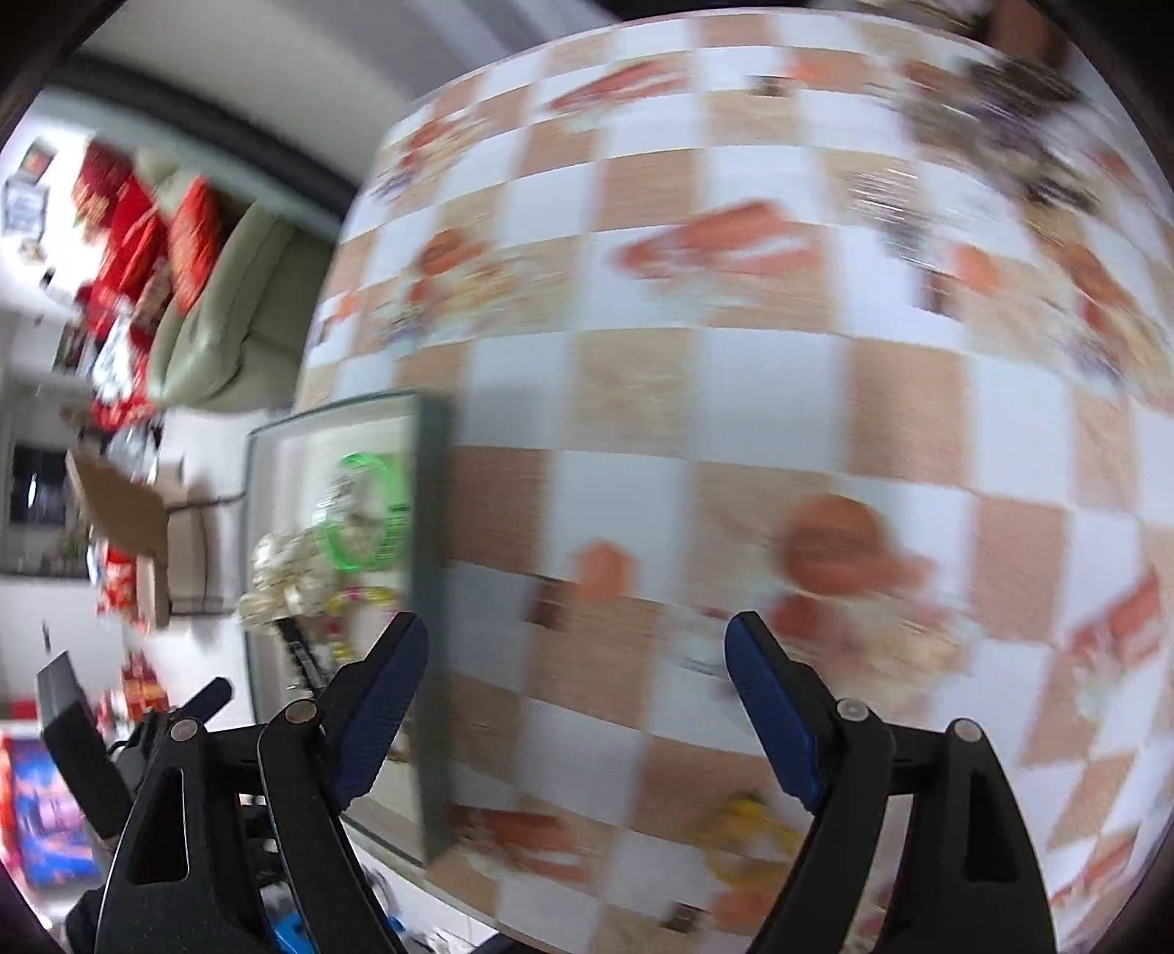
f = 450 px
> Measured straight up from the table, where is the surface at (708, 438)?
approximately 0.0 cm
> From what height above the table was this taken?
approximately 19.7 cm
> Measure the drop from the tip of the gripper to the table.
approximately 7.7 cm
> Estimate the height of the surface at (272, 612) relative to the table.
approximately 3.7 cm
